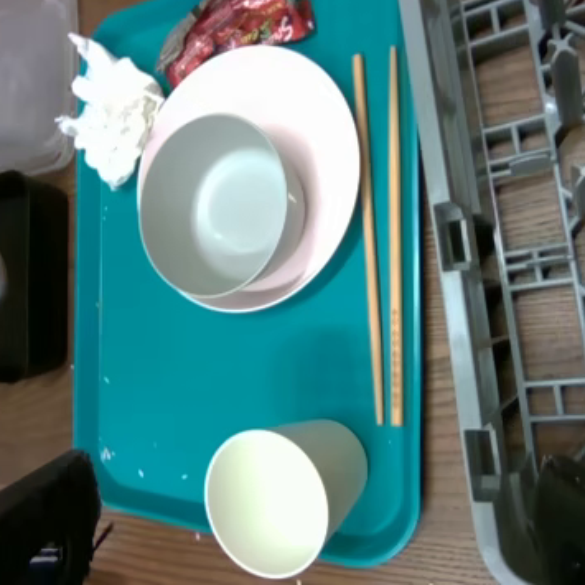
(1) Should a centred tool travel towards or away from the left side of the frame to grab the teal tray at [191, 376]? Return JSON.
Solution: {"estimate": "towards"}
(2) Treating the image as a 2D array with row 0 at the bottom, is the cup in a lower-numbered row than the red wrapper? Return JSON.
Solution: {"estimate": "yes"}
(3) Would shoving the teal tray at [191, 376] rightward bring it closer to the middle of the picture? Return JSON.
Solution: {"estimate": "yes"}
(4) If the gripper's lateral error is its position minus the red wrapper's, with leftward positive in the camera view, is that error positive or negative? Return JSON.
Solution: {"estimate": "negative"}
